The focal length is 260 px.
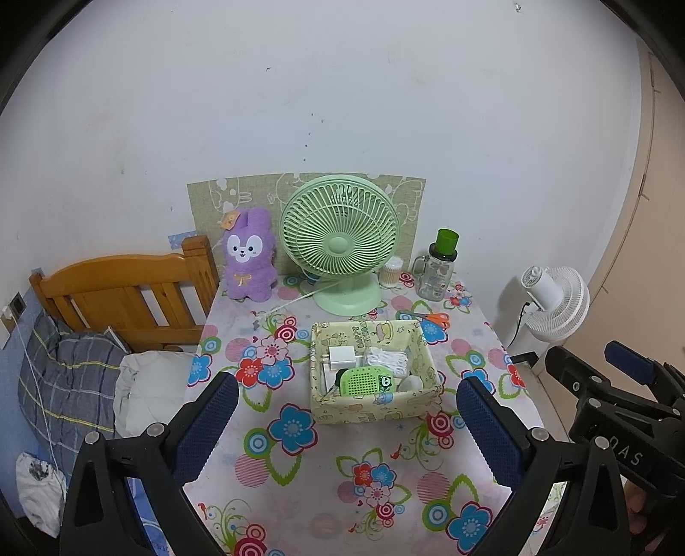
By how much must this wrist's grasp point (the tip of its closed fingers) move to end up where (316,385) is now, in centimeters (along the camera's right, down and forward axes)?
(-4.3, 9.2, 23.8)

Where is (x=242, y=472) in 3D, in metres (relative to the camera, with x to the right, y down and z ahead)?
(-0.165, 0.278, 0.331)

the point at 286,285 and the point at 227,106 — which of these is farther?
the point at 286,285

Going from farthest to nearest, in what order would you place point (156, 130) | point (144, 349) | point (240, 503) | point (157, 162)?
point (144, 349)
point (157, 162)
point (156, 130)
point (240, 503)

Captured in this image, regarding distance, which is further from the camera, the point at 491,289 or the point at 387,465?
the point at 491,289

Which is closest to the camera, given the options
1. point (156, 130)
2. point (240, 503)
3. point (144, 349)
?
point (240, 503)

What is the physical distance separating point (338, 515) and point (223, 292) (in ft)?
1.948

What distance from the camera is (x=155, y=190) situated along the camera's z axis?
0.502m

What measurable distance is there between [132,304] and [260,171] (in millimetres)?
621

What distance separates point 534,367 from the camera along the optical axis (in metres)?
1.306

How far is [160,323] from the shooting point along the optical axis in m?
0.768

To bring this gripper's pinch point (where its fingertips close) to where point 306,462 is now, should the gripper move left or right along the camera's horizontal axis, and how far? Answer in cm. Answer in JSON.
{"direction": "left", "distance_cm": 6.2}

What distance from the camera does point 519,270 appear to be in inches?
33.72

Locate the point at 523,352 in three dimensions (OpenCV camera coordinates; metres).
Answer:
(1.100, 0.331, 1.334)

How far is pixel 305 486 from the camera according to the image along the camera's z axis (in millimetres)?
327

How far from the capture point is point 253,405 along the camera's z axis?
0.429 meters

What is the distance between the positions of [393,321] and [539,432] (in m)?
0.416

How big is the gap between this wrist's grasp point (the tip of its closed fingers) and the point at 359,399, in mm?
247

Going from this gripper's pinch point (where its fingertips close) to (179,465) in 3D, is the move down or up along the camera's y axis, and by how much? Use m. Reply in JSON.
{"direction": "down", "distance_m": 0.017}

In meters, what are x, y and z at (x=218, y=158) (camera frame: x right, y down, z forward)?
(-0.296, -0.327, 0.495)

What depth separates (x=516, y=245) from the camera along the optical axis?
2.538 feet

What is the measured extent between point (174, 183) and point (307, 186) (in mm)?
391

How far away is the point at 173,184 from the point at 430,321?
73.0 centimetres

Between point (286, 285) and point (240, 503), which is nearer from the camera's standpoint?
point (240, 503)

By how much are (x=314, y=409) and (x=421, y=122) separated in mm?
638

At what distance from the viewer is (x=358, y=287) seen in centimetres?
66.7

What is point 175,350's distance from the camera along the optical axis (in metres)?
0.815
